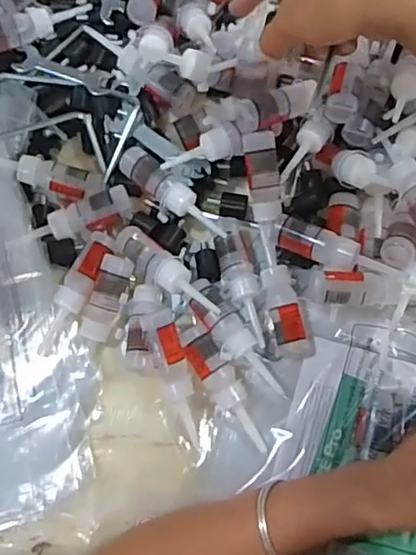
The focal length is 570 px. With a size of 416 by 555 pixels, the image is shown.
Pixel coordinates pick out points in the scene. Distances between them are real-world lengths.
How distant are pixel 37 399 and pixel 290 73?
35.3 centimetres

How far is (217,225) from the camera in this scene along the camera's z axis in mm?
472

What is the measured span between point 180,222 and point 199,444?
187 millimetres

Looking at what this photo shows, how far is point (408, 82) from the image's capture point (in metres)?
0.44

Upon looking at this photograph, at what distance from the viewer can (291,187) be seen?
1.648 ft

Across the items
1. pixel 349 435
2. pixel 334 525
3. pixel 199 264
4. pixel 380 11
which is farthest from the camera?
pixel 199 264

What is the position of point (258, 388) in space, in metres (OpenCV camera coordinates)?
(0.041, 0.091, 0.459)

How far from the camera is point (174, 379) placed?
43.8 centimetres

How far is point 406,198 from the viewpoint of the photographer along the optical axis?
0.44 metres

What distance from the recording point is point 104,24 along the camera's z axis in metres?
0.55

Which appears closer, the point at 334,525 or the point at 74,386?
the point at 334,525

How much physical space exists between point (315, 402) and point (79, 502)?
0.21m

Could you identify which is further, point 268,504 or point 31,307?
point 31,307

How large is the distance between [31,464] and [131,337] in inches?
5.03

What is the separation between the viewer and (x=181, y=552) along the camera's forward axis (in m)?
0.39

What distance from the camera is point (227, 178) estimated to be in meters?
0.51

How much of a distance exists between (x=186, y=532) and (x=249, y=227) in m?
0.25

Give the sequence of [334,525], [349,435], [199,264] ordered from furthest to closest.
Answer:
1. [199,264]
2. [349,435]
3. [334,525]

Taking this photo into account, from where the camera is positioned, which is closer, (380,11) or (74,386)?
(380,11)

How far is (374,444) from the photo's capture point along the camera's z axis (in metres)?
0.42

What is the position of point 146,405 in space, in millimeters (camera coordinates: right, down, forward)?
(-50, 105, 460)

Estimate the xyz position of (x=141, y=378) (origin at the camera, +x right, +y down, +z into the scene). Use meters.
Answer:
(-0.054, 0.083, 0.463)

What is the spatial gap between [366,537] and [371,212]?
0.26 m
